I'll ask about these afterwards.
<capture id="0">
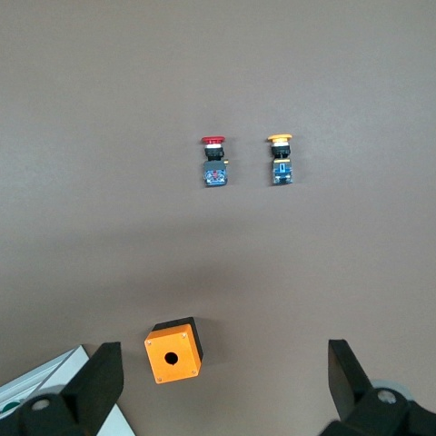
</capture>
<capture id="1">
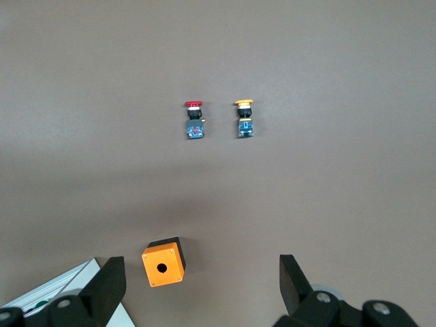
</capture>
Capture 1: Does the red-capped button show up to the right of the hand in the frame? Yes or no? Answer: no
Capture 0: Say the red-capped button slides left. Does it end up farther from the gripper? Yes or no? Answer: yes
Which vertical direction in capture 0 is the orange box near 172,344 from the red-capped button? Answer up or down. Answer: down
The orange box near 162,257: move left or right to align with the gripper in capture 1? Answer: right
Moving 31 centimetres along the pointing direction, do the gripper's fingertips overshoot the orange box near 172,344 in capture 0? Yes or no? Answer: no
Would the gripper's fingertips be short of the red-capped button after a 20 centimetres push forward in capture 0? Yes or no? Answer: yes
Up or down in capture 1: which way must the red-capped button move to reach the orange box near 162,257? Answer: down
